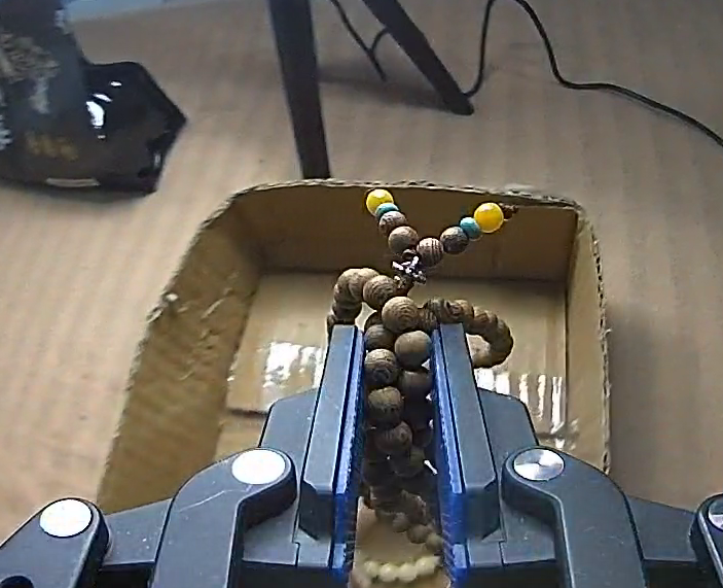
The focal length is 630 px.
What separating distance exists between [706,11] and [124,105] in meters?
0.401

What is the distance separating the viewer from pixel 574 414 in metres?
0.243

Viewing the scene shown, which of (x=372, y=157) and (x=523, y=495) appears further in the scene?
(x=372, y=157)

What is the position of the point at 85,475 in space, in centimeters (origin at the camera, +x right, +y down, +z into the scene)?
(-14.2, 9.8, 29.9)

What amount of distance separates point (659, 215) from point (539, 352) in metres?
0.103

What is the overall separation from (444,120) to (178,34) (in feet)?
0.832

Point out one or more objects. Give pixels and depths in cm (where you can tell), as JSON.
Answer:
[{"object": "wooden bead necklace", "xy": [395, 392]}, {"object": "cardboard box", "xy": [590, 320], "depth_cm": 23.2}, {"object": "black snack bag", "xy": [30, 94], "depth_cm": 34.7}]

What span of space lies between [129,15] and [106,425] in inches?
15.25

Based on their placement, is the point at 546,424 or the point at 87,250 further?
the point at 87,250

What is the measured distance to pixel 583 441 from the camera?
223 mm

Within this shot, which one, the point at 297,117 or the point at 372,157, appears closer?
the point at 297,117

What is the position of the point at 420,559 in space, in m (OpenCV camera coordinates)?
(0.022, 0.109, 0.241)

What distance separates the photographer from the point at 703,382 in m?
0.255

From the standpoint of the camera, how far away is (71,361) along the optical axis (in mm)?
336

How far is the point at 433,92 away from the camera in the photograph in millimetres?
385

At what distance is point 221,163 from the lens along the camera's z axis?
1.281ft

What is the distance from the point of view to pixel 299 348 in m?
0.302

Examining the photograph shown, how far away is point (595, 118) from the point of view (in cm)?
34.4
